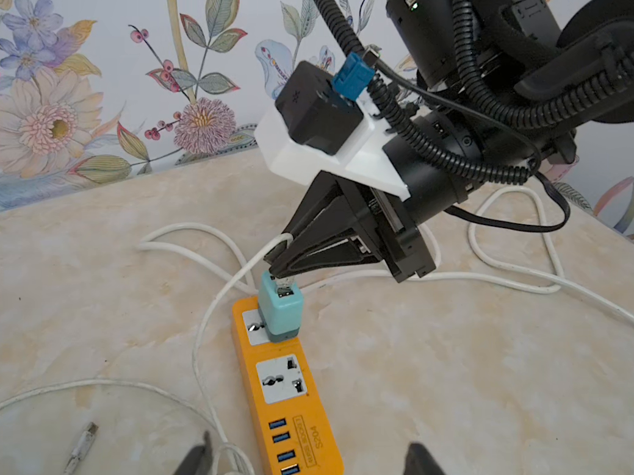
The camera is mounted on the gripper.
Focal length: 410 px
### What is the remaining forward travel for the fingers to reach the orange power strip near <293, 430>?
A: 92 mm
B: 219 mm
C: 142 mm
C

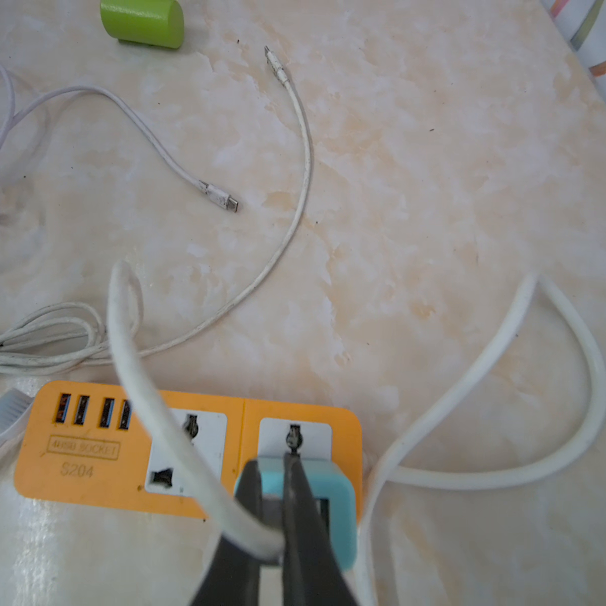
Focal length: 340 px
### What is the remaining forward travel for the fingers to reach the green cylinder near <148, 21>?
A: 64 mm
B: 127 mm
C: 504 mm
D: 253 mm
D

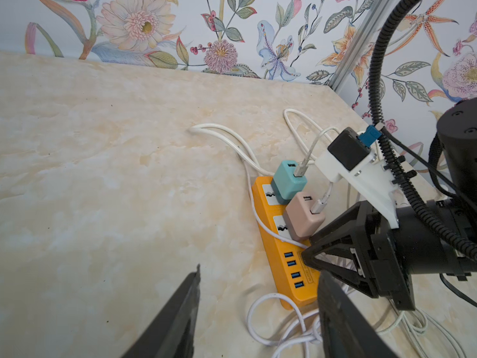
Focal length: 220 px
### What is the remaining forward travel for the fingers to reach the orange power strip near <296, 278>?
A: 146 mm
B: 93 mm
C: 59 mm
B

